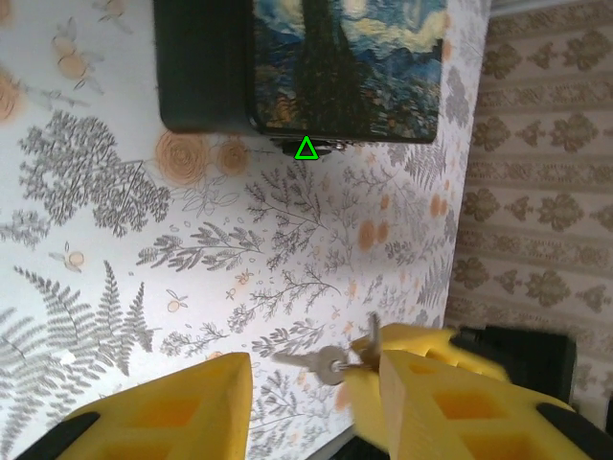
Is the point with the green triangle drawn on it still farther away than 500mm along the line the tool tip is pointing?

Nope.

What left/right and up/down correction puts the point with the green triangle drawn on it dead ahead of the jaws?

5mm left, then 2mm up.

